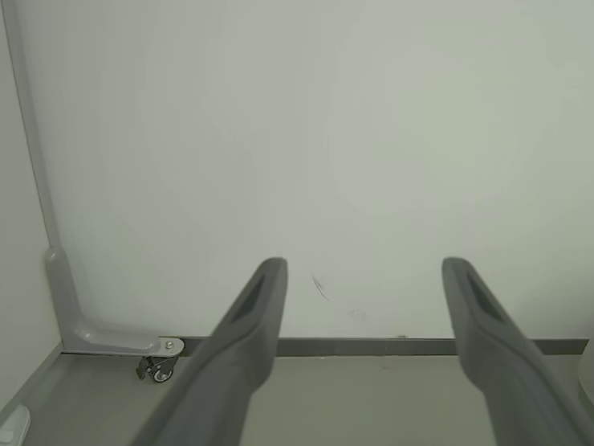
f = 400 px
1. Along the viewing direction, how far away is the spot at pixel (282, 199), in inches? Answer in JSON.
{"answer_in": 26.5}
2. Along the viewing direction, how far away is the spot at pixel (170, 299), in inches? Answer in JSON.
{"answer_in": 29.8}
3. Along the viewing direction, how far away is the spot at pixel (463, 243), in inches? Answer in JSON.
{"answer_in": 27.5}
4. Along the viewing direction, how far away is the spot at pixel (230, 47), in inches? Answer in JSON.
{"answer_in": 22.7}
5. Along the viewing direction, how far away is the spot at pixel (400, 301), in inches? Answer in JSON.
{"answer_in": 29.9}
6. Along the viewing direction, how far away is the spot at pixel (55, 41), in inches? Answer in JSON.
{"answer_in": 23.0}
